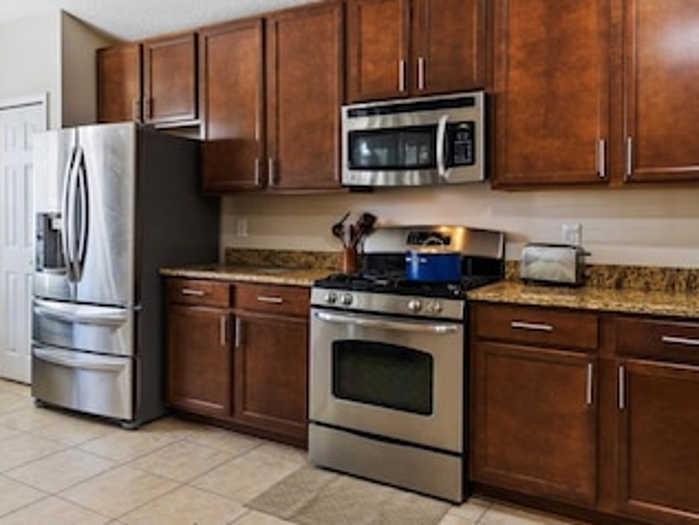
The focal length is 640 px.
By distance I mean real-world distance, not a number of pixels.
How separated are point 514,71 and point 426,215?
3.10ft

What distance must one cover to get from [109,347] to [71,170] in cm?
110

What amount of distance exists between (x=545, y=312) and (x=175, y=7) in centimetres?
284

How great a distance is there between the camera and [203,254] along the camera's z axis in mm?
4189

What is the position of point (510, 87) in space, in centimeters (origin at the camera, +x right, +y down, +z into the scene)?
(74, -83, 304)

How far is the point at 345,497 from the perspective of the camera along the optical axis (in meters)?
2.99

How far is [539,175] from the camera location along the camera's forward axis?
119 inches

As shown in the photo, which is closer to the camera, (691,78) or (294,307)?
(691,78)

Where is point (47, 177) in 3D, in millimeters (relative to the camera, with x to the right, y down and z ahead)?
(-1946, -547, 3918)

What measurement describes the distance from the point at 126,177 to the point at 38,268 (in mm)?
996

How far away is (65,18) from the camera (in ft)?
13.5

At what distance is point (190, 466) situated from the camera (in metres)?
3.26

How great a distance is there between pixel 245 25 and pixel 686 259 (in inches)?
105

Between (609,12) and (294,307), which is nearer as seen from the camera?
(609,12)

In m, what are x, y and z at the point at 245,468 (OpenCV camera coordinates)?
(-0.53, 1.03, 3.27)

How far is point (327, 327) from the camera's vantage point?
3196mm

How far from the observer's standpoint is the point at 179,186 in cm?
391

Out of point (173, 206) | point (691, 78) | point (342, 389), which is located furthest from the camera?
point (173, 206)

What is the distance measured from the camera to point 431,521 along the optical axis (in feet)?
9.19

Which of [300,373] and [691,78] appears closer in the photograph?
[691,78]

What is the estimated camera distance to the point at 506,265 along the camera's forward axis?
3.43 m

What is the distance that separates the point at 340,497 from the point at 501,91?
79.6 inches

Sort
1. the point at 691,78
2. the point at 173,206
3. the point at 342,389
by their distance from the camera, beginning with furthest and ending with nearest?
the point at 173,206 → the point at 342,389 → the point at 691,78
